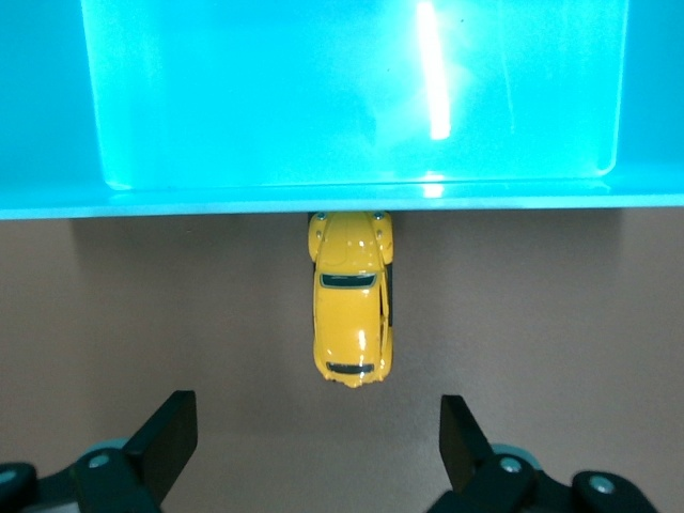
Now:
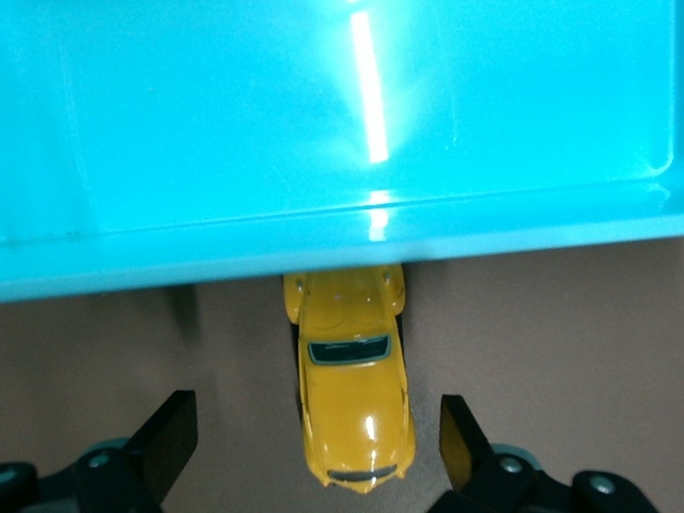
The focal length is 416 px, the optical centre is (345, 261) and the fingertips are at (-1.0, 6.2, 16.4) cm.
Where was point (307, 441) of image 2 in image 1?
[315, 342]
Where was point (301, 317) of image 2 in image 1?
[318, 257]
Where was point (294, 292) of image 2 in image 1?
[315, 239]
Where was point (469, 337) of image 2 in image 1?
[444, 286]
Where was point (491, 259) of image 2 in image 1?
[465, 229]
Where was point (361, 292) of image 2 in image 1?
[359, 242]
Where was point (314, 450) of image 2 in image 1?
[318, 344]
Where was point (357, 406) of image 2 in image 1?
[349, 318]
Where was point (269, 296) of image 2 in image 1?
[300, 244]
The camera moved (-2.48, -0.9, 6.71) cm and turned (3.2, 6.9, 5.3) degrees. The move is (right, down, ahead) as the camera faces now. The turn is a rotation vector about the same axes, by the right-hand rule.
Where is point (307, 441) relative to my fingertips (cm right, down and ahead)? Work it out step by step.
Same point in image 1: (315, 342)
Lens distortion: small
Without the rotation = (315, 342) rotated by (-3.2, -6.9, -5.3) degrees = (272, 373)
Parallax in y = 373 - 441 = -68 px
Pixels from centre = 373 - 261 = 112 px
Depth = (focal length * move down - pixels from centre * move ahead) / parallax = (416 * (-0.9) - 112 * 6.71) / (-68) = (-374.4 - 751.52) / (-68) = -1125.92 / (-68) = 16.6 cm
Right of the camera = (x - centre x) * depth / focal length = (307 - 345) * 16.6 / 416 = -1.5 cm
Down from the camera = (y - centre y) * depth / focal length = (441 - 261) * 16.6 / 416 = 7.2 cm
From the fingertips = (right, down, depth) - fingertips = (-1.5, 7.2, 16.6) - (-1.0, 6.2, 16.4) = (-0.5, 1.0, 0.2) cm
Between the fingers? maybe
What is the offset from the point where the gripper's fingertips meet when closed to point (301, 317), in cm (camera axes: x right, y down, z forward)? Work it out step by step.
Same point in image 1: (318, 257)
Lens distortion: small
Without the rotation = (318, 257) rotated by (-3.2, -6.9, -5.3) degrees = (268, 285)
Parallax in x = 268 - 301 = -33 px
Pixels from centre = 268 - 345 = -77 px
Depth = (focal length * move right - pixels from centre * move ahead) / parallax = (416 * (-2.48) - (-77) * 6.71) / (-33) = (-1031.68 - (-516.67)) / (-33) = -515.01 / (-33) = 15.6 cm
Right of the camera = (x - centre x) * depth / focal length = (301 - 345) * 15.6 / 416 = -1.6 cm
Down from the camera = (y - centre y) * depth / focal length = (317 - 261) * 15.6 / 416 = 2.1 cm
From the fingertips = (right, down, depth) - fingertips = (-1.6, 2.1, 15.6) - (-1.0, 6.2, 16.4) = (-0.6, -4.1, -0.8) cm
Between the fingers? no
